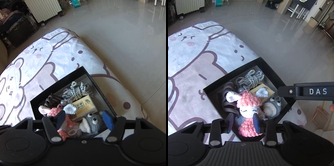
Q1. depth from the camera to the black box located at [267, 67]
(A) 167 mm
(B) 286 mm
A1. B

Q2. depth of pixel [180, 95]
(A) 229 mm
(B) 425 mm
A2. A

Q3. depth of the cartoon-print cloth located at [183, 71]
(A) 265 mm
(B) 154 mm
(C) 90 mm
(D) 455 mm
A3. A

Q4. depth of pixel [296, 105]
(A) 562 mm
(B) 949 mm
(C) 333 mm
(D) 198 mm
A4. C

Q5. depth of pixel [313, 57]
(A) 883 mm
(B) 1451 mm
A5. A

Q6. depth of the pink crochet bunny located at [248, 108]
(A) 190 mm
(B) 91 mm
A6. A

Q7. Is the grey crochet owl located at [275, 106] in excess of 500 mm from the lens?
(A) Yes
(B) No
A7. B

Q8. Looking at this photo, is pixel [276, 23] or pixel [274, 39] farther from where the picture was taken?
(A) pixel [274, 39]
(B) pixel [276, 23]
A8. B

